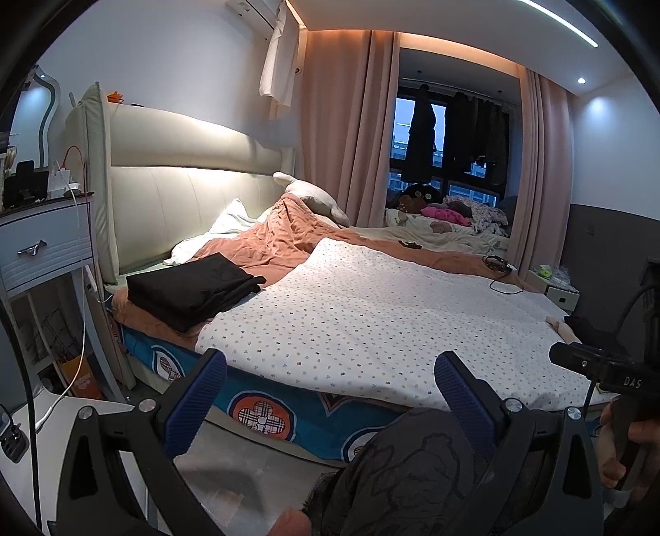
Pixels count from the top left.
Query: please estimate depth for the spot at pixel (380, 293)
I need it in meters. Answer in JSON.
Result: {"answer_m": 0.833}
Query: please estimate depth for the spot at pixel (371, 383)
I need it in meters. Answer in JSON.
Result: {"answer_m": 0.398}
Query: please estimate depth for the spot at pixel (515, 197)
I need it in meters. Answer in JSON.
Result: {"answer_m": 1.893}
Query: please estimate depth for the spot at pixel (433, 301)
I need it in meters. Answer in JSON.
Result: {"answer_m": 0.795}
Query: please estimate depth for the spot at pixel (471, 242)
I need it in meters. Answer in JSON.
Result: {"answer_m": 1.438}
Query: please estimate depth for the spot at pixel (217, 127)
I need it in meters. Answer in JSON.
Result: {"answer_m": 1.058}
